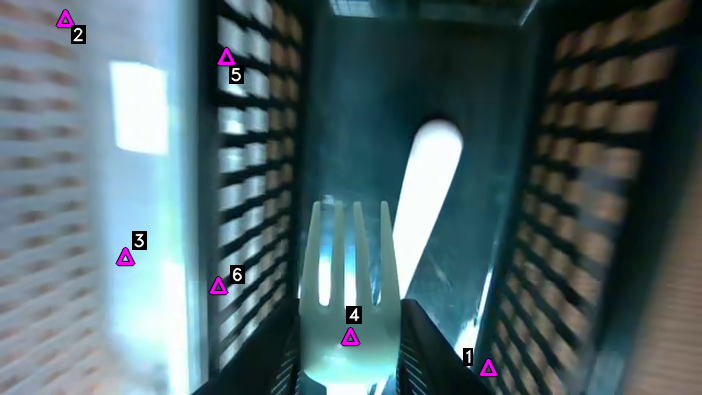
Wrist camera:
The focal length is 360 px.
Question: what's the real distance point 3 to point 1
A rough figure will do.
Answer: 22 centimeters.

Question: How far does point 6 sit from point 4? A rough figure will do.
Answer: 5 centimeters.

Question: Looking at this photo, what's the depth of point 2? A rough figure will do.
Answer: 17 centimeters.

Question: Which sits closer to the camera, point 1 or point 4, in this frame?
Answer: Point 4.

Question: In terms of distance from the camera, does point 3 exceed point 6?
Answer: Yep.

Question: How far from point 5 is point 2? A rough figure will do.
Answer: 13 centimeters.

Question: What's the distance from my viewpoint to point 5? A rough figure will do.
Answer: 11 centimeters.

